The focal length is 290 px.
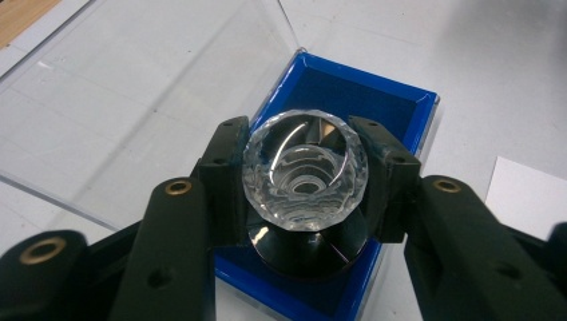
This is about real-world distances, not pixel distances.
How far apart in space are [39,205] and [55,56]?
12.2 centimetres

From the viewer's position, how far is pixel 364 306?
12.7 cm

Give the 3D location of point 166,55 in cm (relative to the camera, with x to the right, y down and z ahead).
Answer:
(-8.5, -7.6, 20.9)

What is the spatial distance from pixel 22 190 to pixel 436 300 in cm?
21.4

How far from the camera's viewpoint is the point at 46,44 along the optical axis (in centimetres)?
22.5

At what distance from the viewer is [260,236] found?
106 millimetres

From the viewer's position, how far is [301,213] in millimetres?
87

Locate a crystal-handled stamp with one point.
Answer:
(305,175)

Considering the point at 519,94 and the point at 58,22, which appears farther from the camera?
the point at 58,22

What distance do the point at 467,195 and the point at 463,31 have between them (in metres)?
0.175

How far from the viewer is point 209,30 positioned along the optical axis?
0.217m

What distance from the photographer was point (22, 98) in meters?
0.202

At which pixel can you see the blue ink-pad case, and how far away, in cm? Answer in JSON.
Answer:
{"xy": [373, 100], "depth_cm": 16.0}

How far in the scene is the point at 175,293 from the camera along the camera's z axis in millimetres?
47

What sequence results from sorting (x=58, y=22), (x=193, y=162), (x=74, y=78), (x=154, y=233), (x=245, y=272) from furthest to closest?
(x=58, y=22) > (x=74, y=78) > (x=193, y=162) > (x=245, y=272) > (x=154, y=233)

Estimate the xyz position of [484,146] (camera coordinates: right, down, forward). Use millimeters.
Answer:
(110, -8, 157)

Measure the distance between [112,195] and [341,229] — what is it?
130mm

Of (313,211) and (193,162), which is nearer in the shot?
(313,211)

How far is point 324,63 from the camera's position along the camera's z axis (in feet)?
0.562
